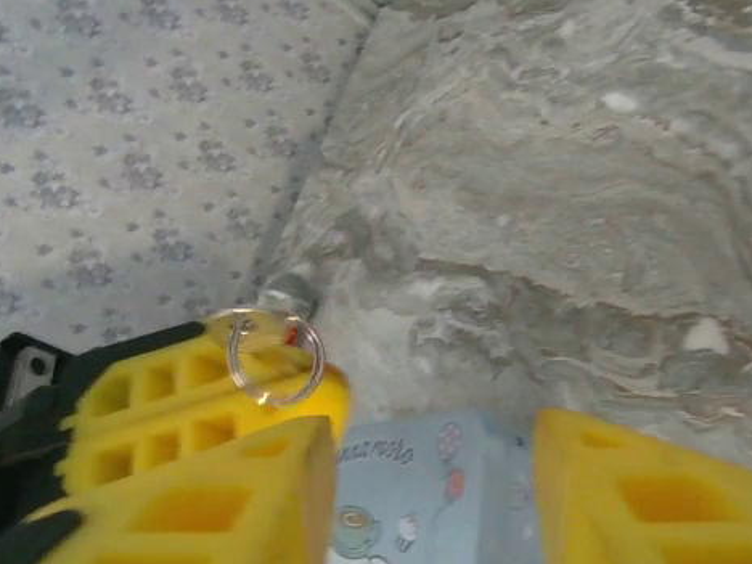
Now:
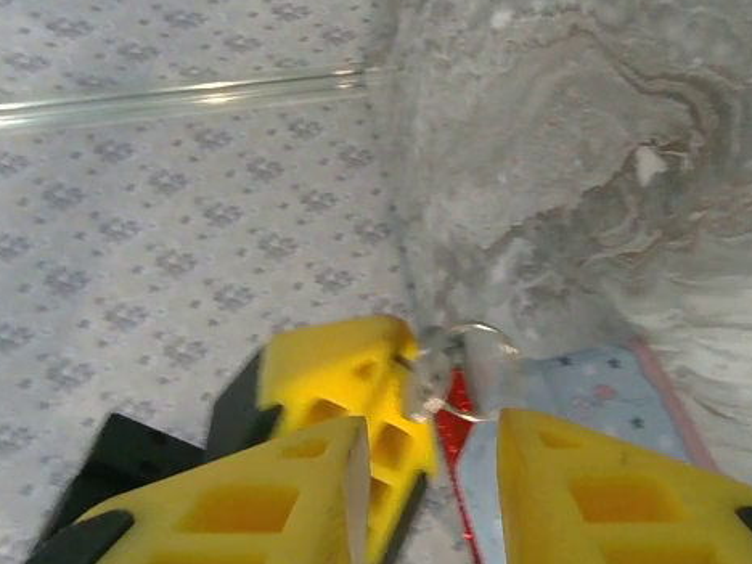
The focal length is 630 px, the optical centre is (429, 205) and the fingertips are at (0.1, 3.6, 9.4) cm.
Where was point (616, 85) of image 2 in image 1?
[720, 252]
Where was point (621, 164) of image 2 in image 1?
[670, 313]
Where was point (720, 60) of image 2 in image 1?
out of view
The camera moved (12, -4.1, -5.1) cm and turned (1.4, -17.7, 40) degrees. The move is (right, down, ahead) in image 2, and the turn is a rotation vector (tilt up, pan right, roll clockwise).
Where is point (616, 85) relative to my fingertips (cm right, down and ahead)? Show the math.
In image 1: (720, 252)
Lens distortion: small
Corrected for the turn = (720, 252) rotated by (-1.4, 17.7, -40) degrees = (943, -39)
Parallax in x = 943 - 616 = 327 px
Pixels from centre = 943 - 429 = 514 px
Depth = (focal length × move right - pixels from centre × move ahead) / parallax = (630 × 12 - 514 × (-5.1)) / 327 = (7560 - (-2621.4)) / 327 = 10181.4 / 327 = 31.1 cm
Right of the camera = (x - centre x) × depth / focal length = (616 - 429) × 31.1 / 630 = 9.2 cm
Down from the camera = (y - centre y) × depth / focal length = (85 - 205) × 31.1 / 630 = -5.9 cm
Offset = (right, down, depth) - fingertips = (9.2, -5.9, 31.1) - (0.1, 3.6, 9.4) = (9.1, -9.5, 21.7) cm
Between the fingers? no
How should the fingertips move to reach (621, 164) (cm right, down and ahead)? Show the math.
In image 1: (670, 313)
Lens distortion: small
Corrected for the turn = (670, 313) rotated by (-1.4, 17.7, -40) degrees = (940, 59)
Parallax in x = 940 - 621 = 319 px
Pixels from centre = 940 - 429 = 511 px
Depth = (focal length × move right - pixels from centre × move ahead) / parallax = (630 × 12 - 511 × (-5.1)) / 319 = (7560 - (-2606.1)) / 319 = 10166.1 / 319 = 31.9 cm
Right of the camera = (x - centre x) × depth / focal length = (621 - 429) × 31.9 / 630 = 9.7 cm
Down from the camera = (y - centre y) × depth / focal length = (164 - 205) × 31.9 / 630 = -2.1 cm
Offset = (right, down, depth) - fingertips = (9.7, -2.1, 31.9) - (0.1, 3.6, 9.4) = (9.6, -5.7, 22.5) cm
Between the fingers? no
